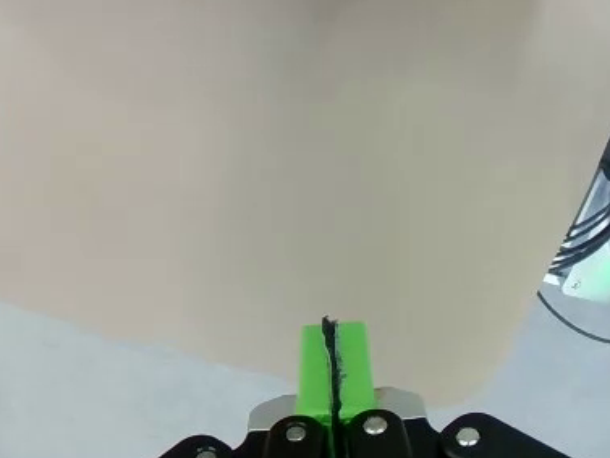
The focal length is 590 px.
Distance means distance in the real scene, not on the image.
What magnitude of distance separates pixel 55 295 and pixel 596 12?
47.3 centimetres

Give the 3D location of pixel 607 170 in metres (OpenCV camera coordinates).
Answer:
(0.291, -0.052, 0.512)

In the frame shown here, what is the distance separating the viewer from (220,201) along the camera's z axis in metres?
0.419

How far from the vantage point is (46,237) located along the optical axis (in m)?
0.440

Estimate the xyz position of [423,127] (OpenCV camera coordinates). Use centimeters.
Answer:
(8.0, -6.8, 38.7)

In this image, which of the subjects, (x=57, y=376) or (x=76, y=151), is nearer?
(x=76, y=151)

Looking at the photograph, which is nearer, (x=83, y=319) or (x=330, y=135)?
(x=330, y=135)

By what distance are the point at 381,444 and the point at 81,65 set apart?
0.352 meters

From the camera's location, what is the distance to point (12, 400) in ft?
5.189

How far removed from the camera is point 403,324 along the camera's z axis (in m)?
0.466

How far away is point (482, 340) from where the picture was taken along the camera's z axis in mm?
472

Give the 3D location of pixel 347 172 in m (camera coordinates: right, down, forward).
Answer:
(0.029, -0.039, 0.404)

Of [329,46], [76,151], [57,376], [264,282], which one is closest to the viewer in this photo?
[329,46]

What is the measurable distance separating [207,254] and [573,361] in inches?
43.25

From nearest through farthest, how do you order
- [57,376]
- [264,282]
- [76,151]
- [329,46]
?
[329,46]
[76,151]
[264,282]
[57,376]

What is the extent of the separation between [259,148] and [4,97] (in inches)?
7.64

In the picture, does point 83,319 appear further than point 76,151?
Yes

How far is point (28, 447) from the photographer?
1.682m

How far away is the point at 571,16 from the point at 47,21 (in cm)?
35.5

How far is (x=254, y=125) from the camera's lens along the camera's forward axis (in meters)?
0.390

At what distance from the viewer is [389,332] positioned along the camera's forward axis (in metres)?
0.470

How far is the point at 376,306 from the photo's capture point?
458 millimetres

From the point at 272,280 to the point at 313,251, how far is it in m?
0.041
